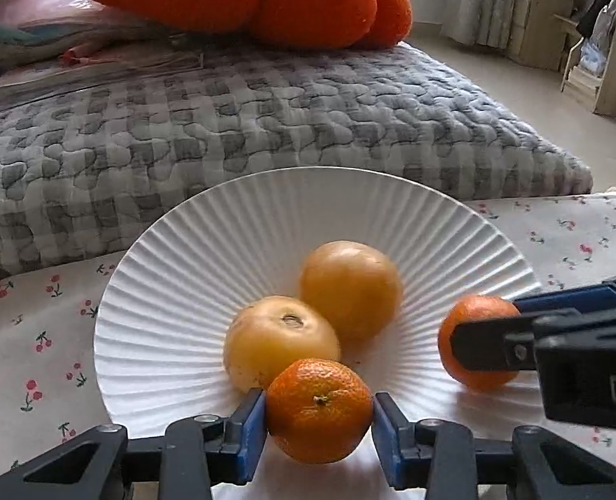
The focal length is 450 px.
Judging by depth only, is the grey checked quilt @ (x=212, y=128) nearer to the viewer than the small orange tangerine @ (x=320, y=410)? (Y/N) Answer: N.
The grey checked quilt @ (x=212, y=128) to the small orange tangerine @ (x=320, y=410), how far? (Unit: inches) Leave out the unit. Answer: 8.4
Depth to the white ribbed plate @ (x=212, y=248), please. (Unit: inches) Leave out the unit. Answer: 9.4
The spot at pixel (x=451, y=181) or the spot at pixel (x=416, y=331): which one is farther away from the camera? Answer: spot at pixel (x=451, y=181)
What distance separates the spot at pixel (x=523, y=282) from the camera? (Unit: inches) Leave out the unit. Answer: 8.1
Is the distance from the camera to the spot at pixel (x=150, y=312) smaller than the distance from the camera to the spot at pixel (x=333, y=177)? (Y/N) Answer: Y.
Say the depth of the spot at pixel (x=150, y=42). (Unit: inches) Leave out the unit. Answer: 16.0
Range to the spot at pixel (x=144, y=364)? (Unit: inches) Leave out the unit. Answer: 7.0
